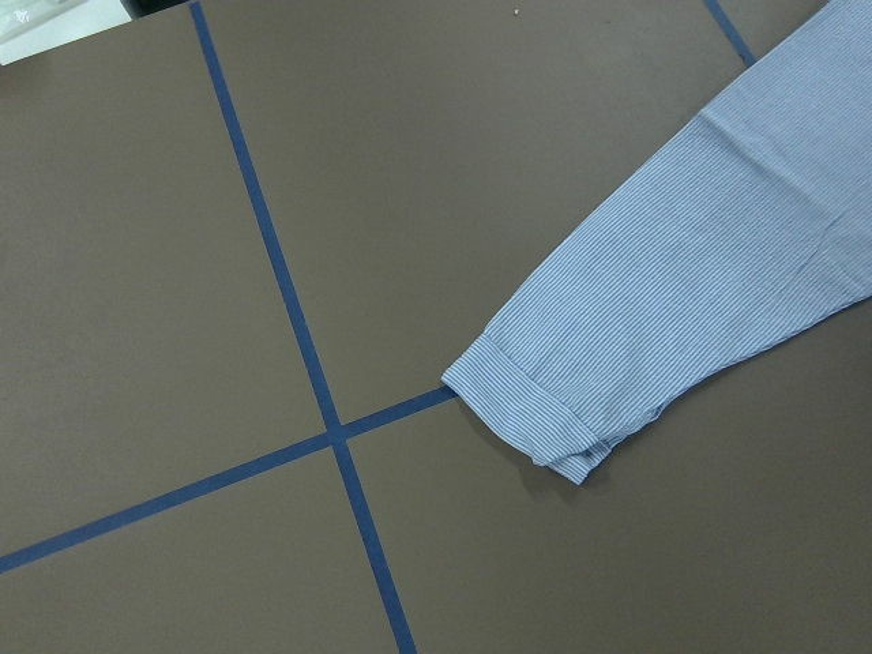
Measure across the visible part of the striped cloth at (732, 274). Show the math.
Real span: about 15.9 cm
Endpoints: (639, 170), (789, 337)
Span in the image = sqrt((789 - 639)^2 + (337 - 170)^2) = 224 px
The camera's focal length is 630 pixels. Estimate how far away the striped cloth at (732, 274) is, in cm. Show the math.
Distance from the camera = focal length * real span / span in the image = 630 * 15.9 / 224 = 44.7 cm
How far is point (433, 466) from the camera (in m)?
0.416
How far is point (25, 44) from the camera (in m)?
0.538
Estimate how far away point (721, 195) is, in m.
0.467
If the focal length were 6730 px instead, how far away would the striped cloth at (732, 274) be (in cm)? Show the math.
Distance from the camera = focal length * real span / span in the image = 6730 * 15.9 / 224 = 477.7 cm
